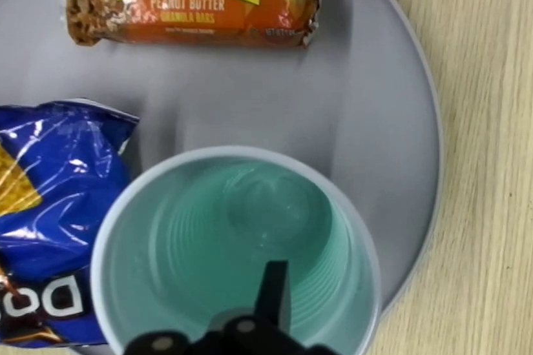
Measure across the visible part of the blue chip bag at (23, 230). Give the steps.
Physical span ~ 11.6 cm
Edges: (23, 106), (23, 346)
Apparent span = 346 - 106 = 240 px
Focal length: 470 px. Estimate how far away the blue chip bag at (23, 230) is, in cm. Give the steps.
Distance from the camera = focal length * physical span / apparent span = 470 * 11.6 / 240 = 22.7 cm
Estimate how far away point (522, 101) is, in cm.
25.0
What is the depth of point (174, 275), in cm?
19.8
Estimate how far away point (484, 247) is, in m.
0.270
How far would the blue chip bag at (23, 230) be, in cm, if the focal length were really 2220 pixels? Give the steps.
Distance from the camera = focal length * physical span / apparent span = 2220 * 11.6 / 240 = 107.3 cm
